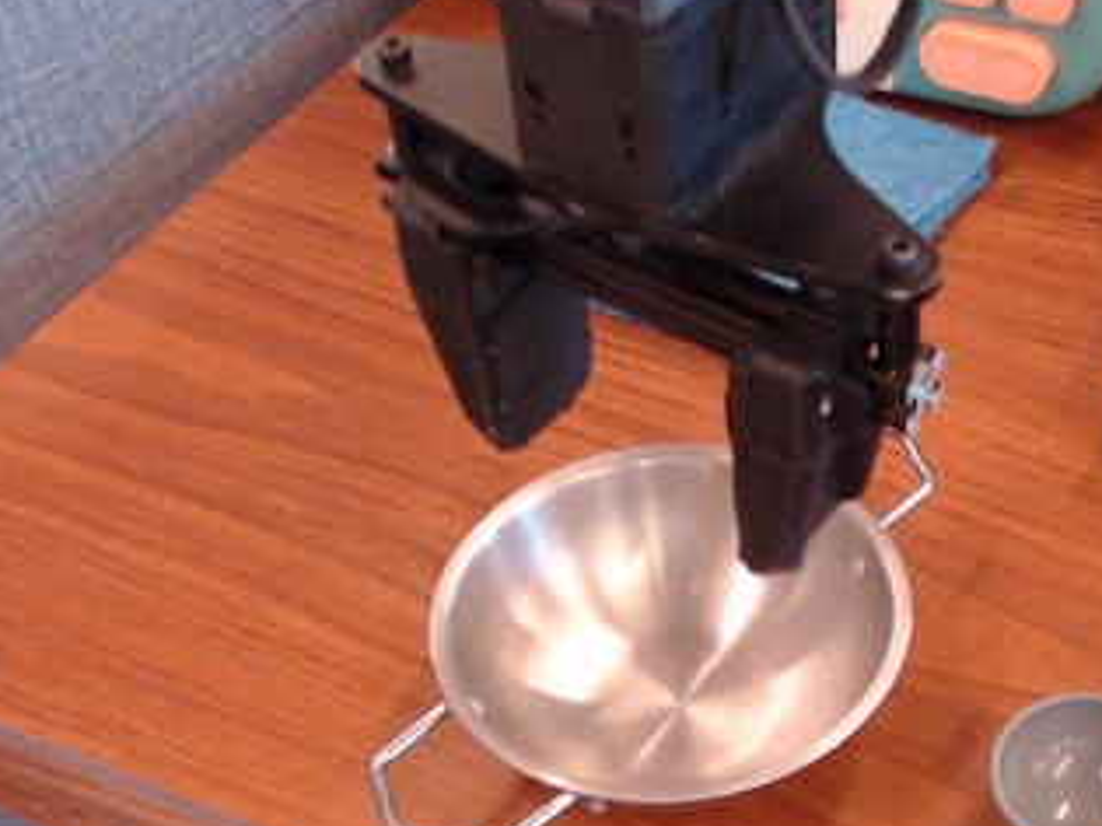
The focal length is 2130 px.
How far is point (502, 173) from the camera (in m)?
0.335
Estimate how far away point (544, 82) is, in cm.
29.3
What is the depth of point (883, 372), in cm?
30.4
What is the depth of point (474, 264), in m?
0.332
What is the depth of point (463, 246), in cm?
32.8
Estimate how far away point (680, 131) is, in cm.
29.2
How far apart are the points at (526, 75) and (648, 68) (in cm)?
2.3
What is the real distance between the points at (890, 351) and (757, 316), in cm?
2.2
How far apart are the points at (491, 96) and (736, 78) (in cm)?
4.3
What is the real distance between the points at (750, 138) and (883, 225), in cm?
2.6
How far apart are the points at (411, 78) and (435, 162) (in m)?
0.014
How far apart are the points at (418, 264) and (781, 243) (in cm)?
7.1
